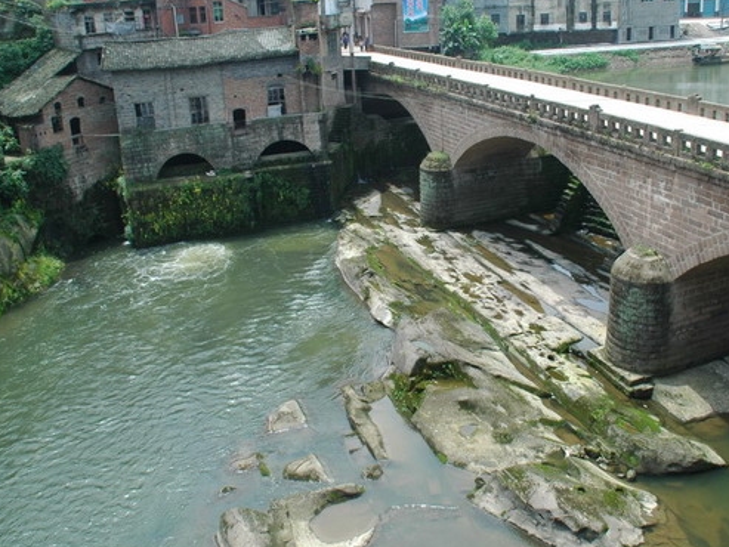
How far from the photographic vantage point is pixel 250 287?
3655cm

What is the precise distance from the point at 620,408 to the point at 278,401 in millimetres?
10736

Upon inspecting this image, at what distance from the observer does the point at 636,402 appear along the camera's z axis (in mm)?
24624

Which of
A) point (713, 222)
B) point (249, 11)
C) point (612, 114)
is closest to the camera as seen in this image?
point (713, 222)

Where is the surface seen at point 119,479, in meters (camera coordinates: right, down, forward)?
(-6.91, 5.81, 23.22)

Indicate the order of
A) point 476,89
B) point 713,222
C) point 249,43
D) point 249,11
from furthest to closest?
1. point 249,11
2. point 249,43
3. point 476,89
4. point 713,222

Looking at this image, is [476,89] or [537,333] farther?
[476,89]

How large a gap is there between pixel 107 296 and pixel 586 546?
25.1 meters

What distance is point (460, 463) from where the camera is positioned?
21698 mm

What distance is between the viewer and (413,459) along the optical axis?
22.4 m

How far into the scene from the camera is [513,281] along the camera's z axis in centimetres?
3518

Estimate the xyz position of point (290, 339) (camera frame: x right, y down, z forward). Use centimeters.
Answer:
(-281, 250, 3096)

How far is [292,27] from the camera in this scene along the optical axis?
46.7m

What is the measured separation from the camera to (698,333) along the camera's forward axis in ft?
84.4

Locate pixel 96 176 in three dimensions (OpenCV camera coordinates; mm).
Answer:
(-14416, -5236, 44129)

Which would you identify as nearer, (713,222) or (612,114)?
(713,222)

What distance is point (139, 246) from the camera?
42.8 m

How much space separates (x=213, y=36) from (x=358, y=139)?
1185cm

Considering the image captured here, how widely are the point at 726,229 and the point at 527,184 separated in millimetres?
21550

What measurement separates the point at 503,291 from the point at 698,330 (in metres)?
9.74

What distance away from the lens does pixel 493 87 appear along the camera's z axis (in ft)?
120

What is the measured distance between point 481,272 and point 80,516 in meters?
20.5

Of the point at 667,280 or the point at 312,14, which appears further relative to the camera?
the point at 312,14
